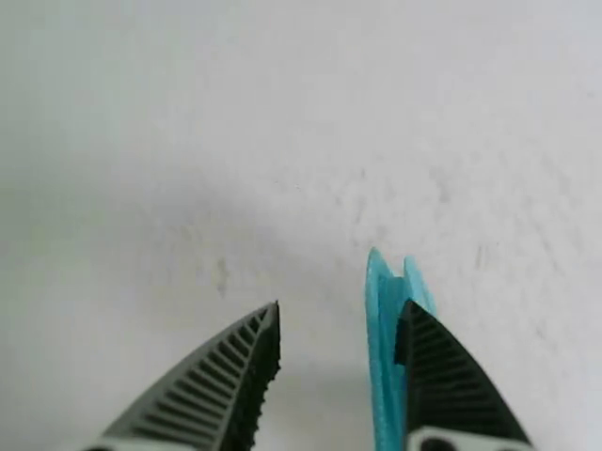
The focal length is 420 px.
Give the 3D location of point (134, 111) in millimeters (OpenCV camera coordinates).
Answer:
(-123, -85, 315)

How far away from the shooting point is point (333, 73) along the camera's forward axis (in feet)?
1.08

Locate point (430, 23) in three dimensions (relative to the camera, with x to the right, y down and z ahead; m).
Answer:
(0.103, -0.161, 0.340)

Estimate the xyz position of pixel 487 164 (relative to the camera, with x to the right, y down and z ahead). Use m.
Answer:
(0.141, -0.046, 0.323)

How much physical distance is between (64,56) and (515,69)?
0.35 meters

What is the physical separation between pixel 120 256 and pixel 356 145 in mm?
187

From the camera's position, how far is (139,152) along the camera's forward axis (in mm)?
310

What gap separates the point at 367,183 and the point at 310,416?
168mm

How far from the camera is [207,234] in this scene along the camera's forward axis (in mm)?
302

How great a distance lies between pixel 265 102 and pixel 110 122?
11.5 cm

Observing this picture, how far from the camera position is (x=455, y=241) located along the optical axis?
31.3cm

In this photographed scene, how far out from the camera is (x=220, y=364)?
0.339 feet

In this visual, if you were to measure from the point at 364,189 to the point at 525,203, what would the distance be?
12.2cm

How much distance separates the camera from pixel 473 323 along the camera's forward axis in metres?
0.30

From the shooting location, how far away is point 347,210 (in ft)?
1.02

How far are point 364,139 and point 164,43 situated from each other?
16.9 centimetres

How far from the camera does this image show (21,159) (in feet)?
1.00

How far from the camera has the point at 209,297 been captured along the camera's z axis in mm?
295
